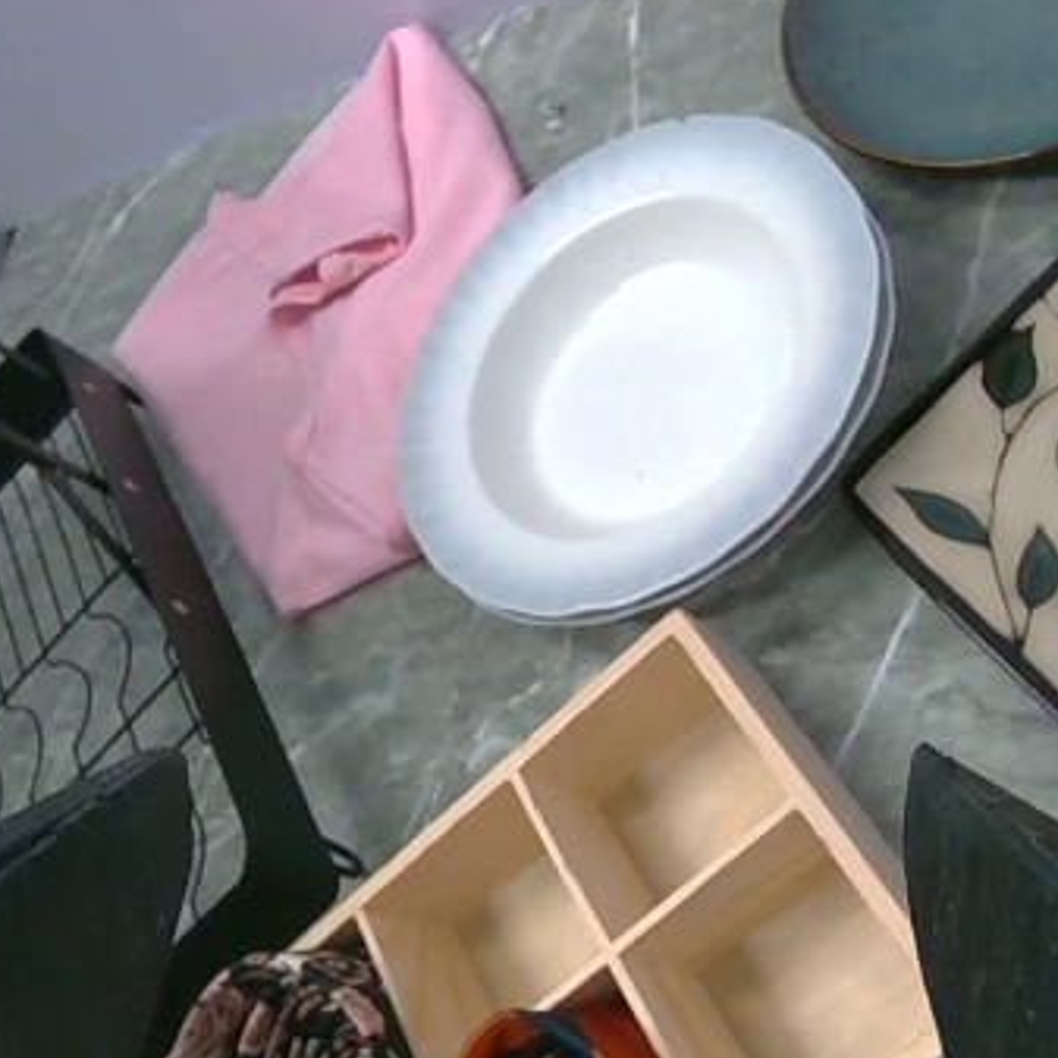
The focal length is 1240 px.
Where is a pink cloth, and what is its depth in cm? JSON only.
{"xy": [268, 350], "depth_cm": 65.8}
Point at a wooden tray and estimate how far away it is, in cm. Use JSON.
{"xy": [667, 855], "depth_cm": 42.9}
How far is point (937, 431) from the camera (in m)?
0.418
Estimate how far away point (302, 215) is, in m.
0.657
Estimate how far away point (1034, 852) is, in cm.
10.6
